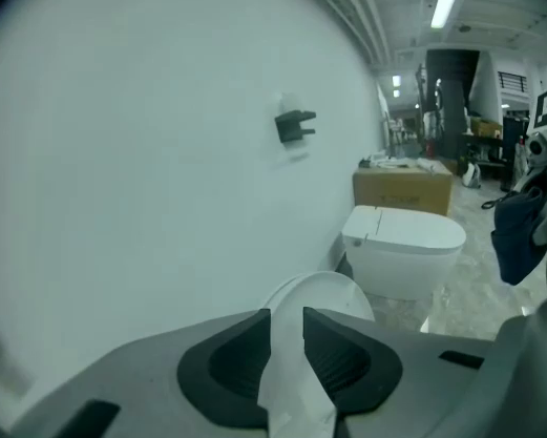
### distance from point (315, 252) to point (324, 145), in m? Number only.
0.635

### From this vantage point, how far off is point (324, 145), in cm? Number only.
87.8

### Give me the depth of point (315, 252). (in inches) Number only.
33.7

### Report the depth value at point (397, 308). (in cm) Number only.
73.8

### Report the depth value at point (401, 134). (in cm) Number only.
319.4

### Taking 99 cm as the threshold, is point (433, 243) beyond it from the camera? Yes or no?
No

